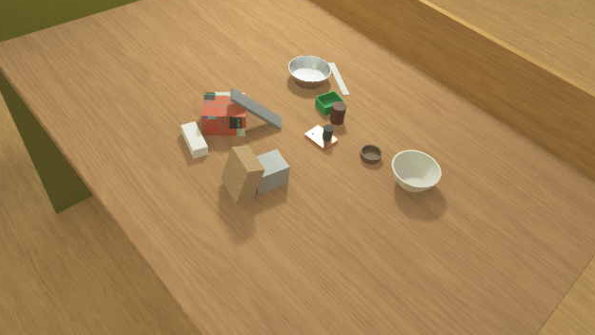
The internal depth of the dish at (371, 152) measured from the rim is 15 mm.
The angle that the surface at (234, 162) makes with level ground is 72°.
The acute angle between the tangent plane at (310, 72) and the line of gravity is 88°.
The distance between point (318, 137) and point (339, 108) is 99 mm.
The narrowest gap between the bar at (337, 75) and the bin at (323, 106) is 33 mm.
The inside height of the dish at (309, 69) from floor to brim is 34 mm.
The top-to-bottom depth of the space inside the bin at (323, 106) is 26 mm.
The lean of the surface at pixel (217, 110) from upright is 90°.
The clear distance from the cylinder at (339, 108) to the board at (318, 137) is 42 mm.
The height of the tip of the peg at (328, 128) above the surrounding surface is 36 mm.
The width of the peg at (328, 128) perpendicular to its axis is 26 mm.
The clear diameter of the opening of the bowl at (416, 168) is 111 mm.
